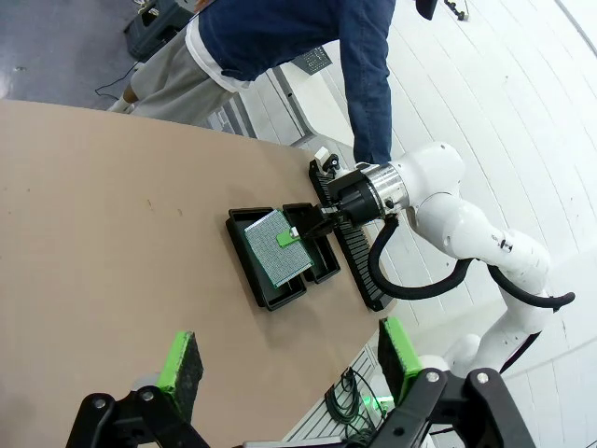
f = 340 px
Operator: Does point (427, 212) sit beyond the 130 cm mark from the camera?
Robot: No
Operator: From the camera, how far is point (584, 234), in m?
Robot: About 1.412 m.
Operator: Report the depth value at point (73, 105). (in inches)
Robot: 52.4 in, roughly.
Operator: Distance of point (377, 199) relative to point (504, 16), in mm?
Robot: Approximately 1945 mm.
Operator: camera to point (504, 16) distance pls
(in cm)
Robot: The depth is 149.9 cm.
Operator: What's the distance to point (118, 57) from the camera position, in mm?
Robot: Roughly 1703 mm from the viewpoint.
